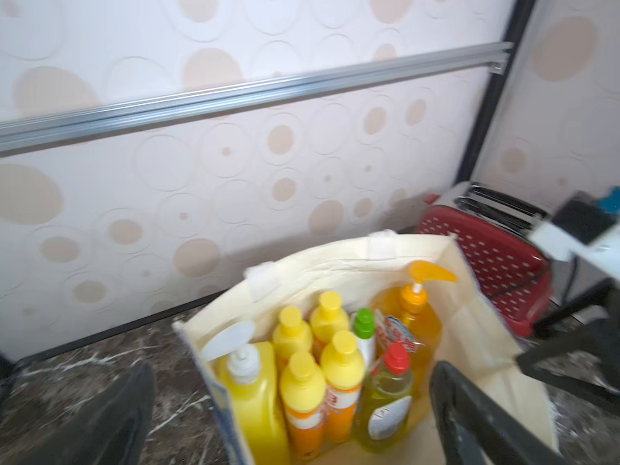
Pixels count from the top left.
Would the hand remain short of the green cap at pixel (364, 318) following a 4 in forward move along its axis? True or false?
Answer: true
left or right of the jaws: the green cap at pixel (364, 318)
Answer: right
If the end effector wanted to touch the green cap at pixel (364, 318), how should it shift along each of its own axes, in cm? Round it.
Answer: 10 right, then 20 down, then 22 forward
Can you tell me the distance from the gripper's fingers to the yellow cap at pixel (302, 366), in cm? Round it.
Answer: 22
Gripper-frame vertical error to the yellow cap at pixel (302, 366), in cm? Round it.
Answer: 17 down
